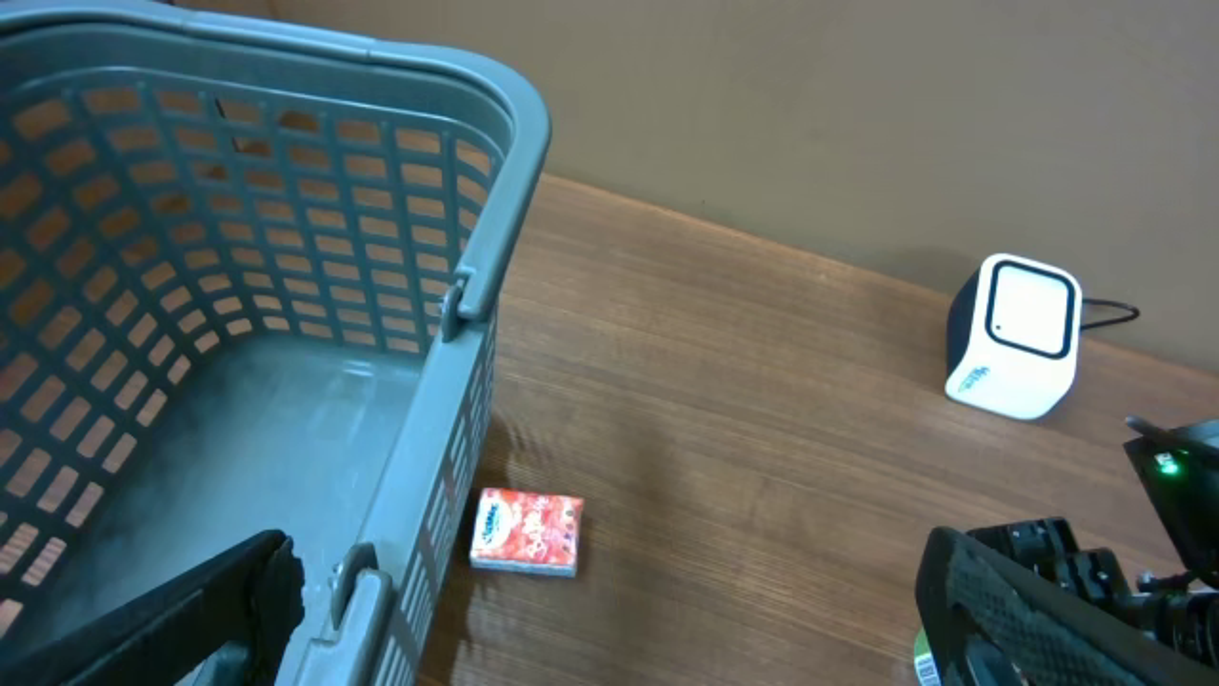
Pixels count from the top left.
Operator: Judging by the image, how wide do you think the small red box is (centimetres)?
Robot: 7.1 centimetres
